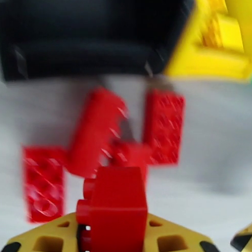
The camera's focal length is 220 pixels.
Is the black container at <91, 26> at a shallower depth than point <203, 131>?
Yes
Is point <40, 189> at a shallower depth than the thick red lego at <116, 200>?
No
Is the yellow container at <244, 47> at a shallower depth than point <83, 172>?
No
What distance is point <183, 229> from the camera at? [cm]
7.3 cm, roughly.
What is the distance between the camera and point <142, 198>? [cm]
6.9 cm, roughly.
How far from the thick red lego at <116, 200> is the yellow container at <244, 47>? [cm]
roughly 22.0 cm
